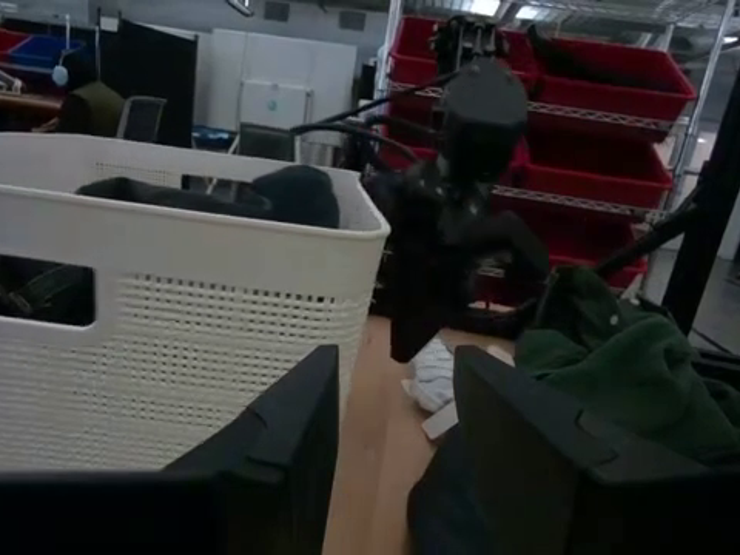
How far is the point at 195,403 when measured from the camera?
0.634 feet

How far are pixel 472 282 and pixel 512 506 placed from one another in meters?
0.320

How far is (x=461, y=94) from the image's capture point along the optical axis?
1.237 ft

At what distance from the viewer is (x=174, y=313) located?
0.590 feet

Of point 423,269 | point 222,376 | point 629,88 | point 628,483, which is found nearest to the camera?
point 628,483

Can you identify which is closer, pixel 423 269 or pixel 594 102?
pixel 423 269

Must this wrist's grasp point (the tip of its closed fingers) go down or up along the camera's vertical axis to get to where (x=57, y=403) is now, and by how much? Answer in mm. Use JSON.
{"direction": "down", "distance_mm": 31}

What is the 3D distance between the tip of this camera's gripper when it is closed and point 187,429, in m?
0.124

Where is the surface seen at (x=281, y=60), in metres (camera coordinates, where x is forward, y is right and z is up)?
(4.077, -0.730, 1.776)

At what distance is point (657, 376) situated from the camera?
1.635 feet

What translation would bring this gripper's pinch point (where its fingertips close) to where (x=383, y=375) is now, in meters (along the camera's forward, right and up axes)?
(0.450, 0.007, -0.090)

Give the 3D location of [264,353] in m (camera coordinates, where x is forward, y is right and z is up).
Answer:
(0.186, -0.040, -0.029)

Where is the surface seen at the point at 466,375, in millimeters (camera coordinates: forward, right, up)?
(99, 19, -19)

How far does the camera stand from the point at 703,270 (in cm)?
70.6

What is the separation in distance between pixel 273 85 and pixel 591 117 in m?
2.815

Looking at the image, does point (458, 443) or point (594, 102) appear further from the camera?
point (594, 102)

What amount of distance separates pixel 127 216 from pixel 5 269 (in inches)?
6.38

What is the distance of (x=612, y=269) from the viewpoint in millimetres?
706

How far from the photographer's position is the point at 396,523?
339 mm

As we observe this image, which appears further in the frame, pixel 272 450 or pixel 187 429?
pixel 187 429

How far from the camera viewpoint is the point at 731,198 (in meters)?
0.680

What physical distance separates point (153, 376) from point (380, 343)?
479mm

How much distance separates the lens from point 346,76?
4.122 m

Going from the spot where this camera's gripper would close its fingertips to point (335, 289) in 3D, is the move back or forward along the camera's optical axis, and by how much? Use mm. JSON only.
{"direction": "forward", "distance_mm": 70}

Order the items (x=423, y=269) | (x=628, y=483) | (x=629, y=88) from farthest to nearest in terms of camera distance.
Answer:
1. (x=629, y=88)
2. (x=423, y=269)
3. (x=628, y=483)

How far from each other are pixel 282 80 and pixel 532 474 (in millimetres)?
4427

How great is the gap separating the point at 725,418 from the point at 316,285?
48.0cm
